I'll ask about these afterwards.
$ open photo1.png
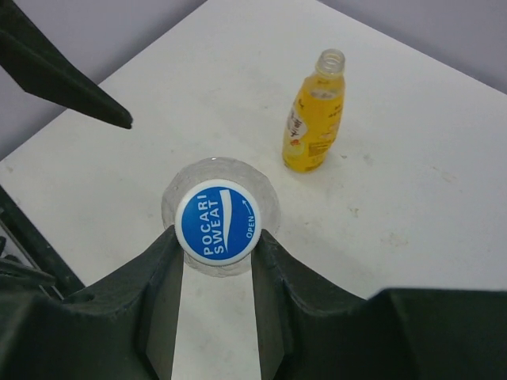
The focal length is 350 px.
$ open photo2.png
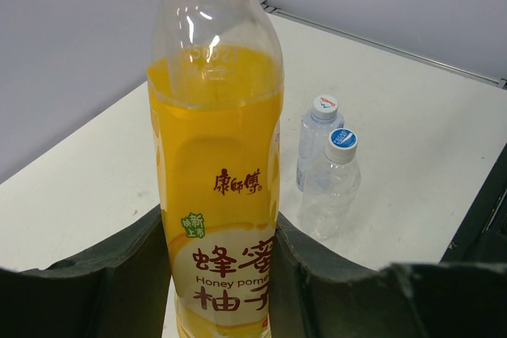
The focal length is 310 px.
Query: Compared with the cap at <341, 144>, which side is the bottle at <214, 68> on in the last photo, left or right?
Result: left
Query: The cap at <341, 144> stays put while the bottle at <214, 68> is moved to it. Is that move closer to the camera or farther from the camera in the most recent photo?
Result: farther
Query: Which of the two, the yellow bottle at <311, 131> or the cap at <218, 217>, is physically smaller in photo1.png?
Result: cap
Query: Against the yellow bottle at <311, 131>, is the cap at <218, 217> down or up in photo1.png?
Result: down
